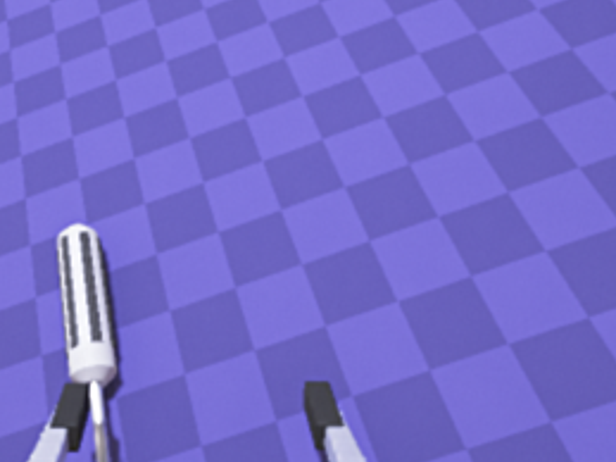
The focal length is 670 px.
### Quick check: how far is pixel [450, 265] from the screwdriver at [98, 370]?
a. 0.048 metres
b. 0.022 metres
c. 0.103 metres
c

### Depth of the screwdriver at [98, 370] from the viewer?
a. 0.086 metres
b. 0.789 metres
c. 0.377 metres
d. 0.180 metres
d

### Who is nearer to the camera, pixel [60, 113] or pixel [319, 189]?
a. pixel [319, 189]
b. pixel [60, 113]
a

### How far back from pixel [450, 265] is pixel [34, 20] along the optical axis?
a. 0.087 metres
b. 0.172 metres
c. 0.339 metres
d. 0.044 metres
a

